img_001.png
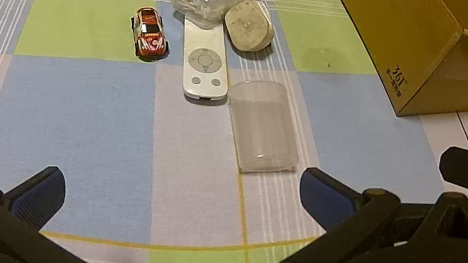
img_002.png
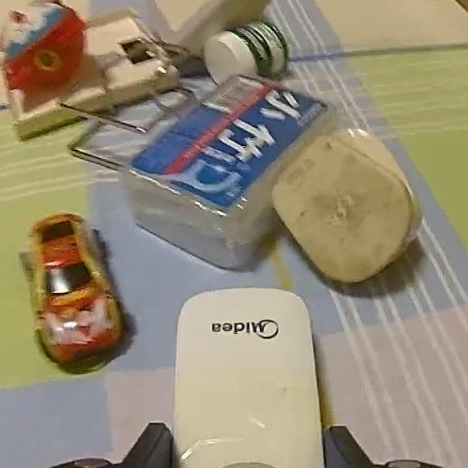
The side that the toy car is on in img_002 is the left.
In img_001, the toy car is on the left.
